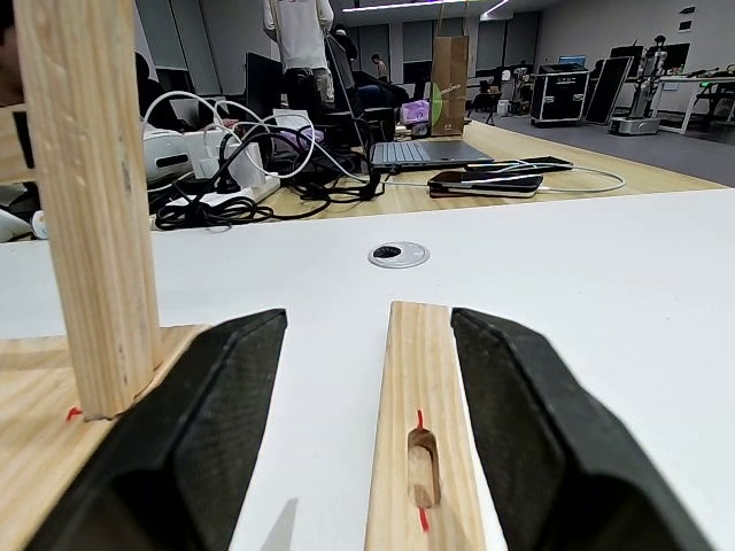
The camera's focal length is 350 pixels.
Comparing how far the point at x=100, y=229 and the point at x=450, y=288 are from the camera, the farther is the point at x=450, y=288.
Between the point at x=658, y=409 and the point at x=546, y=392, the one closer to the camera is the point at x=546, y=392.
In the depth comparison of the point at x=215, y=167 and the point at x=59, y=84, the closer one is the point at x=59, y=84.
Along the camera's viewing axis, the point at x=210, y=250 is 37.0 cm out.
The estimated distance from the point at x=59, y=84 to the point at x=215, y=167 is 47.6 cm.
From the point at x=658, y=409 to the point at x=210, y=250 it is 38.0 cm.
